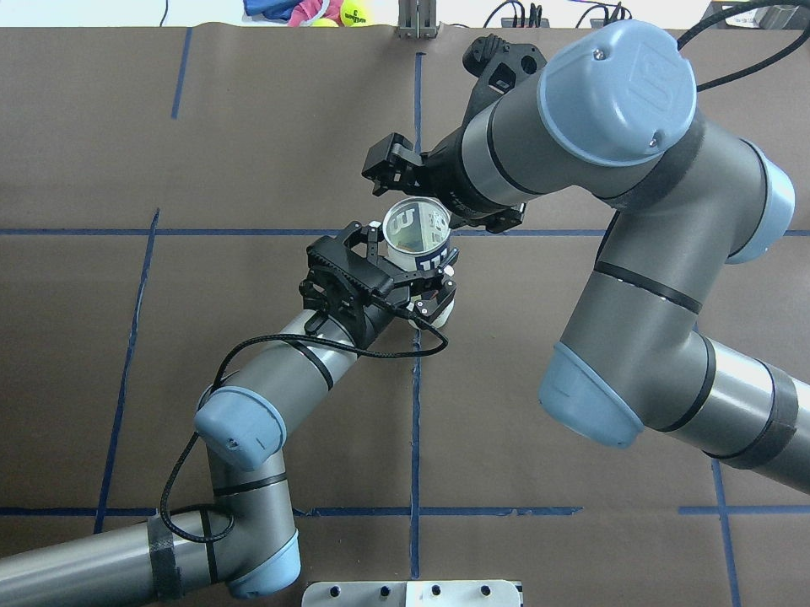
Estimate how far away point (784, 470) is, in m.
0.410
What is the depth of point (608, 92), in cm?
30.2
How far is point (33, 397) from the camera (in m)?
0.797
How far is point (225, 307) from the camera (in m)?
0.854
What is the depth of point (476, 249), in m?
0.890
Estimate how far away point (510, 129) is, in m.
0.372
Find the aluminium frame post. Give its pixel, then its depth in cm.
(417, 18), 99.2 cm
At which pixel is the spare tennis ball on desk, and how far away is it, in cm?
(352, 13), 112.6 cm
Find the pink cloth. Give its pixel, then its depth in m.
(306, 10), 1.163 m
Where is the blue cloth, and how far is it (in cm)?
(278, 11), 117.1 cm
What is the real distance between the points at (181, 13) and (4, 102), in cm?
38.7
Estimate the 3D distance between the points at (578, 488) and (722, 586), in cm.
20.5
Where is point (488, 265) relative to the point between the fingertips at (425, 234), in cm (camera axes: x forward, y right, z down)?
18.4, 9.3, 2.5
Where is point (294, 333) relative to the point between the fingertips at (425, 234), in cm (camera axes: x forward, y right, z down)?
-13.7, -12.3, 10.9
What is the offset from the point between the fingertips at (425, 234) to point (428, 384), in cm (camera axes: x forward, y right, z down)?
12.0, 0.2, 19.3
